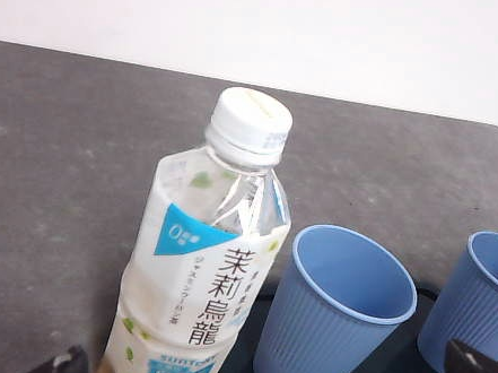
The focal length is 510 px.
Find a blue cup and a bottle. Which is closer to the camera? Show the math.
Blue cup: pixel (346, 293), depth ≈ 36.3 cm
Bottle: pixel (216, 222), depth ≈ 20.0 cm
Compare the depths: 20.0 < 36.3
Closer to the camera: bottle
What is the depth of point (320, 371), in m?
0.32
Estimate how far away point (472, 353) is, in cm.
11.1
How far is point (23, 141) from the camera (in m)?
0.48
